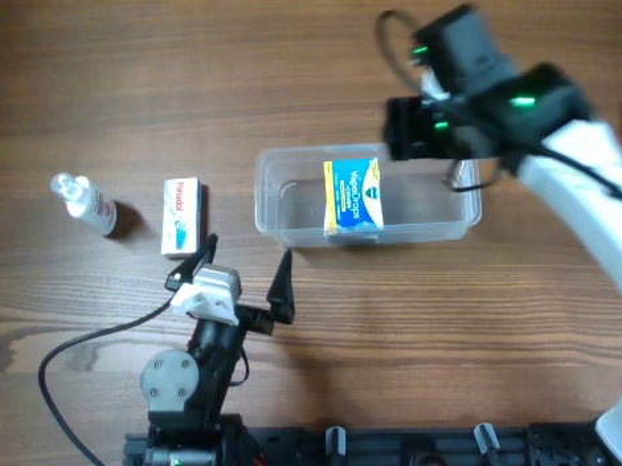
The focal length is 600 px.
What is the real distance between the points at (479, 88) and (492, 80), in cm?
1.4
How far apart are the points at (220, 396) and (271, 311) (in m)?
0.11
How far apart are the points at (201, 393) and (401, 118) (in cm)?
34.7
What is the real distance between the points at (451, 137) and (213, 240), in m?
0.34
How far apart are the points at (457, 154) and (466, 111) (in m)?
0.10
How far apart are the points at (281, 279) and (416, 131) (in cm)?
23.7
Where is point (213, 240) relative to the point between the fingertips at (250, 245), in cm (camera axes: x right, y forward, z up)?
-4.8, 0.6, 0.6
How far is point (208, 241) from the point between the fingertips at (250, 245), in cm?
5.1
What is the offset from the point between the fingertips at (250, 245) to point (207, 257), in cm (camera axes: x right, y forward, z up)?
-5.5, 0.2, -1.5
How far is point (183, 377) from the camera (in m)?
0.59
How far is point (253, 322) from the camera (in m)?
0.68
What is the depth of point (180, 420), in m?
0.57
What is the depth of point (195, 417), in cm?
60.6
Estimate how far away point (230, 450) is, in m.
0.65
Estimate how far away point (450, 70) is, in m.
0.52
